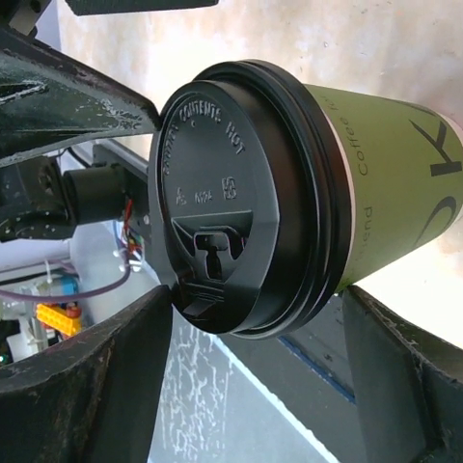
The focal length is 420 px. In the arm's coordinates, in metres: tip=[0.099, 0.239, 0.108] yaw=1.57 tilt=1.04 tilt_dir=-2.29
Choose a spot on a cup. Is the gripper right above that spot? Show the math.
Cup: pixel (313, 177)
Spot straight below the gripper: (258, 291)
Gap right in the picture ≈ 0.034 m
Gap up in the picture ≈ 0.045 m
Picture right, in the arm's axes = (cos(yaw), sin(yaw)) = (cos(1.57), sin(1.57)) = (0.001, 1.000)
Picture up, in the arm's axes = (-sin(yaw), cos(yaw)) = (-1.000, 0.001)
Move = gap right × picture right + gap up × picture up = 0.034 × (0.001, 1.000) + 0.045 × (-1.000, 0.001) = (-0.045, 0.034) m
Goal = tip + move = (0.099, 0.239) + (-0.045, 0.034) = (0.054, 0.273) m
Distance to move = √((-0.045)² + 0.034²) = 0.056 m
Lined up (within 0.02 m)? 0.056 ≥ 0.02, so no
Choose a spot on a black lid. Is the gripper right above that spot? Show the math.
Black lid: pixel (250, 248)
Spot straight below the gripper: (258, 291)
Gap right in the picture ≈ 0.024 m
Gap up in the picture ≈ 0.026 m
Picture right, in the arm's axes = (cos(yaw), sin(yaw)) = (cos(1.57), sin(1.57)) = (0.001, 1.000)
Picture up, in the arm's axes = (-sin(yaw), cos(yaw)) = (-1.000, 0.001)
Move = gap right × picture right + gap up × picture up = 0.024 × (0.001, 1.000) + 0.026 × (-1.000, 0.001) = (-0.026, 0.024) m
Goal = tip + move = (0.099, 0.239) + (-0.026, 0.024) = (0.073, 0.263) m
Distance to move = √((-0.026)² + 0.024²) = 0.035 m
Lined up (within 0.02 m)? 0.035 ≥ 0.02, so no
